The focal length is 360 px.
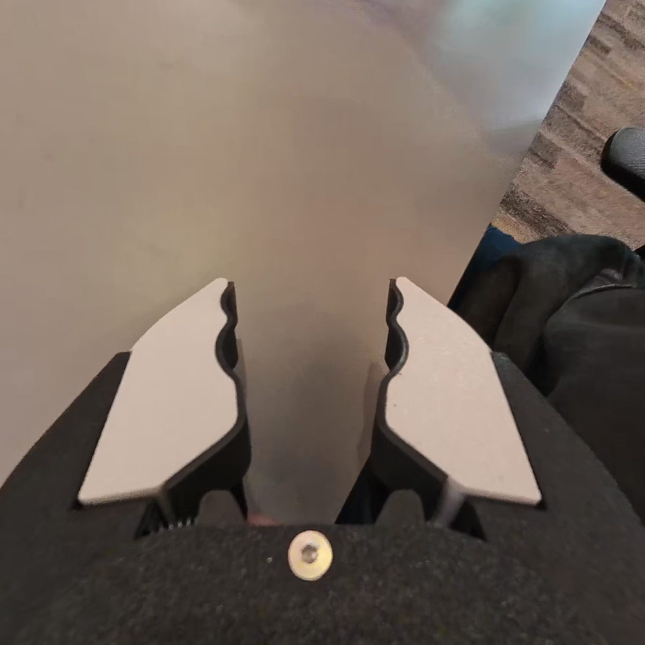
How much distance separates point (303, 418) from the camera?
16.3 cm

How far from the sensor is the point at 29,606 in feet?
0.16

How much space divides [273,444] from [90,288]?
107 millimetres

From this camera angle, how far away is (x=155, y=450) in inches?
2.65

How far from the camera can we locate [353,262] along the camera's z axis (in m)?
0.20

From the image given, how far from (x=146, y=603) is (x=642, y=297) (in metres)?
0.34

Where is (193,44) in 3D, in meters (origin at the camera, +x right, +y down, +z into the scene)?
(-0.081, -0.174, 0.213)

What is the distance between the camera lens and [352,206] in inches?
8.15

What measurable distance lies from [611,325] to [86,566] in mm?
316

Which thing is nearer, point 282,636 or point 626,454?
point 282,636

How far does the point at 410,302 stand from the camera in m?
0.11

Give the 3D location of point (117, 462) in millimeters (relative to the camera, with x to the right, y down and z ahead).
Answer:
(-37, 25, 65)

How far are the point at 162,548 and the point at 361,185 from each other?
0.20 m

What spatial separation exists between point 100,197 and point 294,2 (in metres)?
0.21

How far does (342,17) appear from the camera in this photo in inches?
10.16

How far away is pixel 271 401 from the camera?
162 mm

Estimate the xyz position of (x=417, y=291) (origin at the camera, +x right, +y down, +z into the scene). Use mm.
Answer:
(31, -11, 116)

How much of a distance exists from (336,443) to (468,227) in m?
0.16

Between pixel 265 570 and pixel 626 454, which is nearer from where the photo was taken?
pixel 265 570

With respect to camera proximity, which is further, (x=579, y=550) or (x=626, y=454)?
(x=626, y=454)

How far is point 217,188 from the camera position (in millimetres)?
188
